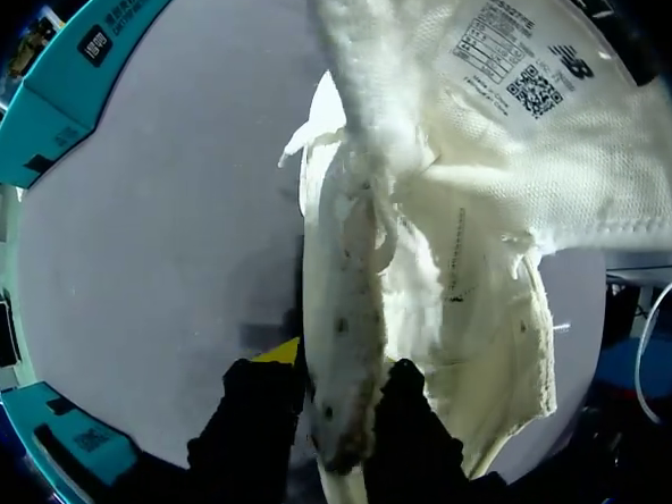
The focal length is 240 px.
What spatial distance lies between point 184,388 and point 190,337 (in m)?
0.047

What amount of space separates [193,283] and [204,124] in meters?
0.123

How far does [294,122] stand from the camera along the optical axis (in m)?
0.154

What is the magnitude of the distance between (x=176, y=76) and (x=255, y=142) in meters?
0.146

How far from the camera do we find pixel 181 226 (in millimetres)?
145

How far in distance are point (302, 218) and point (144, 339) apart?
16.0 cm

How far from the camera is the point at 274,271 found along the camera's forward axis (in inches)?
5.74

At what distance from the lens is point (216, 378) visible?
0.453 ft

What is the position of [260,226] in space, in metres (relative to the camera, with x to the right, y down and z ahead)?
(-0.048, -0.016, 0.147)

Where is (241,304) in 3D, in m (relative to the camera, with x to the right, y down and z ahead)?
(-0.061, 0.034, 0.144)

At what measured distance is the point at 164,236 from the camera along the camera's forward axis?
0.471 feet

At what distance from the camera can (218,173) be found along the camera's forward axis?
149 millimetres

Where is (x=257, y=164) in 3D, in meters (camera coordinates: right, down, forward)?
(-0.054, -0.060, 0.150)

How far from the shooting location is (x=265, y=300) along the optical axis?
144 mm

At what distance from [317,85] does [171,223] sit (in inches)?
6.00

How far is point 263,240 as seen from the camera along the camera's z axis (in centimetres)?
14.7

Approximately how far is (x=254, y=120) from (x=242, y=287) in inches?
4.74

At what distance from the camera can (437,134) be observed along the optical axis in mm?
150
